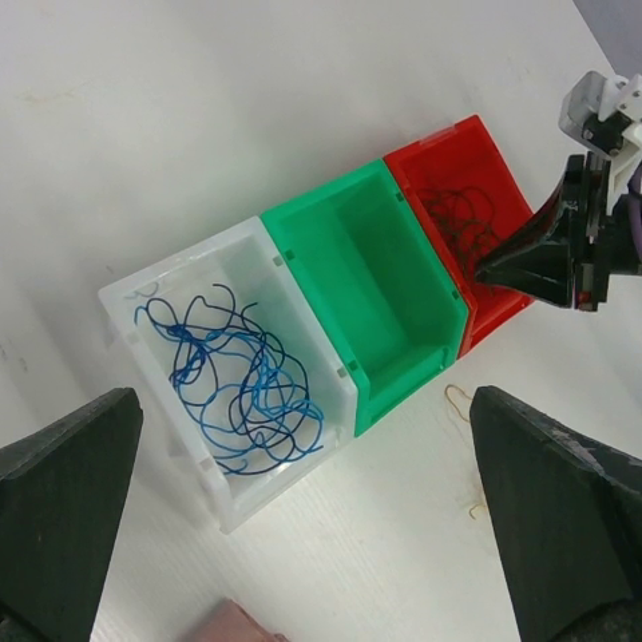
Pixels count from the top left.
The red plastic bin at (450, 170) closer than 20 centimeters to the fingertips? Write 1 for yes and 0 for no. Answer: 0
Which way to the white bin at (237, 260) from the tool tip, left or right? Answer: left
What's the forward offset of the white bin at (237, 260) from the fingertips along the tool axis? [centimetres] Answer: 22.8 centimeters
